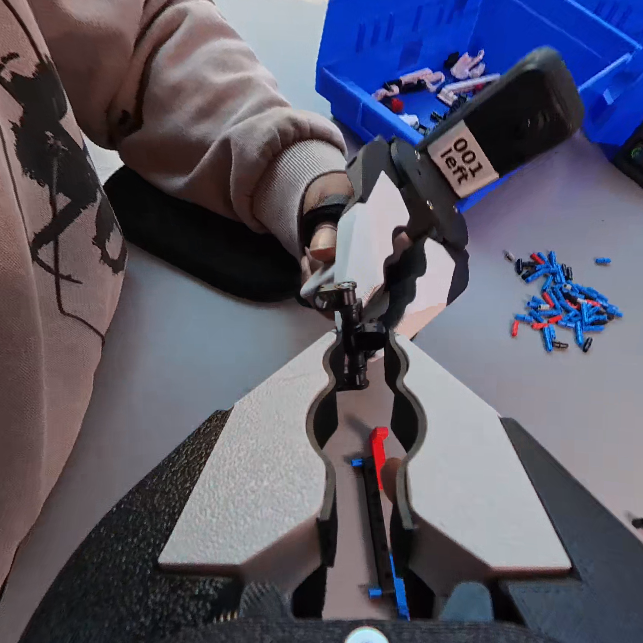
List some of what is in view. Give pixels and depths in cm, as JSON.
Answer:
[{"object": "grey table", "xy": [565, 438], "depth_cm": 29.4}]

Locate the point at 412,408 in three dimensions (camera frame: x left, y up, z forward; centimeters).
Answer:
(-2.3, -2.2, 9.5)

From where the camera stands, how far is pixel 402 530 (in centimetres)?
6.8

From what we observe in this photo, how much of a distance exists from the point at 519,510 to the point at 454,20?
24.69 inches

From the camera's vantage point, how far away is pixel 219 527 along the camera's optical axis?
6.8 centimetres

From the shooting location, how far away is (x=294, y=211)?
0.988 feet

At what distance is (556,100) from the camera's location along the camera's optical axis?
0.202m

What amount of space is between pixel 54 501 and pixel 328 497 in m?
0.248

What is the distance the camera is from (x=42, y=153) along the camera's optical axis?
25.8cm

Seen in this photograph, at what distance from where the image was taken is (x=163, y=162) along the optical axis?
1.176 feet

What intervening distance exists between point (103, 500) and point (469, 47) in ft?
2.201

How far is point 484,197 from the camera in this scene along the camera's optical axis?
440mm

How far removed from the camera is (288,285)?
1.109 feet

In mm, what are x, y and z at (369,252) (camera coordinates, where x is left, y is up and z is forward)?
(-22, 27, 172)
